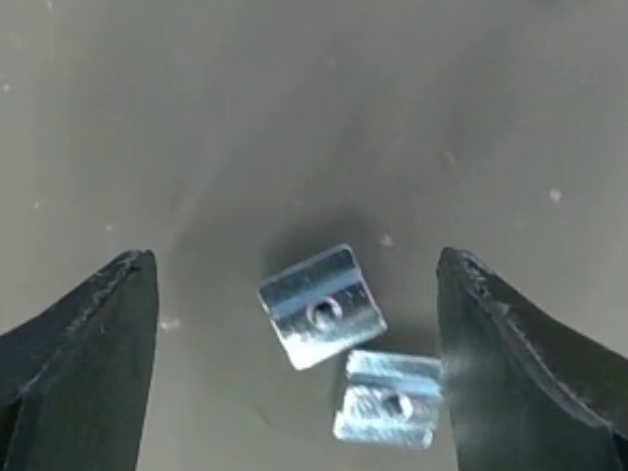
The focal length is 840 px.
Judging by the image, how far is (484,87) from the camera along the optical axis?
0.520 feet

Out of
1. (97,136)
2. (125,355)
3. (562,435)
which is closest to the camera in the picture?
(562,435)

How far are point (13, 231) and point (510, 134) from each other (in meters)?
0.10

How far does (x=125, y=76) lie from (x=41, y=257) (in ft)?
0.13

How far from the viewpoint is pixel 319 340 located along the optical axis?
0.17 meters

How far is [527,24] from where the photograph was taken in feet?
0.51

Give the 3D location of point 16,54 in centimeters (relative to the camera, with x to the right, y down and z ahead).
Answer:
(-5.4, -3.2, 14.7)

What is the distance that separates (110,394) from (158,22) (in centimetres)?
6.8

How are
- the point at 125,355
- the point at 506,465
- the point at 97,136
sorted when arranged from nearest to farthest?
the point at 506,465 < the point at 125,355 < the point at 97,136

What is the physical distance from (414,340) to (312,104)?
0.05 metres

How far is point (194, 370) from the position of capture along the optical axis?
0.558ft

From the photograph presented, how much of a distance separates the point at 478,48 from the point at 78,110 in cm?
7.5

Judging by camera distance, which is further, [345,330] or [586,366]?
[345,330]

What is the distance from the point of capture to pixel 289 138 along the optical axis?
0.517 ft

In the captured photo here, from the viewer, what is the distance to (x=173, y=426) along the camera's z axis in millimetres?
173

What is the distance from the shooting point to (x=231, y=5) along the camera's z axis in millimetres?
149

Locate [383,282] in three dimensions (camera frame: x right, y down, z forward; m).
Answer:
(0.014, 0.009, 0.169)

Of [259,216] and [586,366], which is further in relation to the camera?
[259,216]

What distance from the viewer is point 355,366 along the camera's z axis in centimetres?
16.9

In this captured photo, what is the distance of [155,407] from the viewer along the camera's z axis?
0.17 m

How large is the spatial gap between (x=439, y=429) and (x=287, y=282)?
48 mm

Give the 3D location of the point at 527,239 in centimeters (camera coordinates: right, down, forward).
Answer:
(4.2, 0.1, 16.9)

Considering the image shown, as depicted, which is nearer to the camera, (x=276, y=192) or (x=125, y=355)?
(x=125, y=355)
